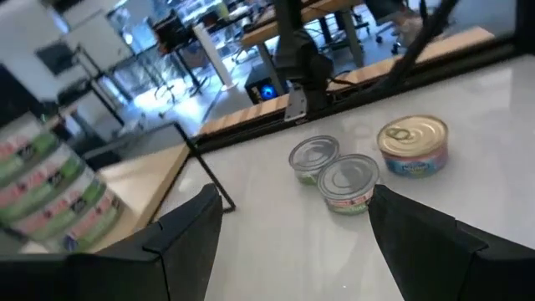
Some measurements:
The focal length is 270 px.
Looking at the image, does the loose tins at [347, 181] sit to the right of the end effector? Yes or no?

Yes.

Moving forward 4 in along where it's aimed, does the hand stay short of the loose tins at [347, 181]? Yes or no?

Yes.

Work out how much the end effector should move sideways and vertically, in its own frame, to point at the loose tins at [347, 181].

3.6 in to the right and 4.0 in down.

